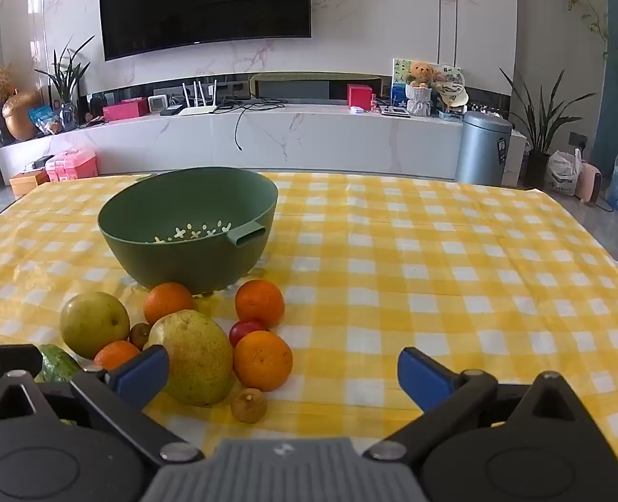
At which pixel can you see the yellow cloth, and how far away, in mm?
(456, 287), 365 mm

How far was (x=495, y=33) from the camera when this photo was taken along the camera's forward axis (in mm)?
1536

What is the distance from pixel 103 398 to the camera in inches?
2.67

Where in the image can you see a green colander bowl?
(190,230)

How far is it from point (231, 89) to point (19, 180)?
146.9cm

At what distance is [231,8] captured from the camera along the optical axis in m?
1.499

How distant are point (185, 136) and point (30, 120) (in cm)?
121.2

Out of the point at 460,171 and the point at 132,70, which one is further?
the point at 132,70

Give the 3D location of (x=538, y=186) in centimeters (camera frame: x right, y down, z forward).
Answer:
(135.1, -39.0, 174.9)

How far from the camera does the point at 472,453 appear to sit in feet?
0.170

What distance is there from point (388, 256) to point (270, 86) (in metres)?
1.755

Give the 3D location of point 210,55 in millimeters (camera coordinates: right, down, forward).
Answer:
(-529, -1102, 1717)

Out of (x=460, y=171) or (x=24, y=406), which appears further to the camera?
(x=460, y=171)

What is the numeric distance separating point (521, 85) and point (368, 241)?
6.486 feet

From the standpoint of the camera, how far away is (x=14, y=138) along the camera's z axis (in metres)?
1.762

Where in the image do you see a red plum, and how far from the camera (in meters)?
(245,327), 0.282 meters

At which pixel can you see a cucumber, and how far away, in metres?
[59,364], 0.214 metres

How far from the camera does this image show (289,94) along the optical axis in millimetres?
1889

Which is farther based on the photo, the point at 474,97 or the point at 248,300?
the point at 474,97

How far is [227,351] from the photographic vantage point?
234 millimetres

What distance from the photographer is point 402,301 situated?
13.60 inches
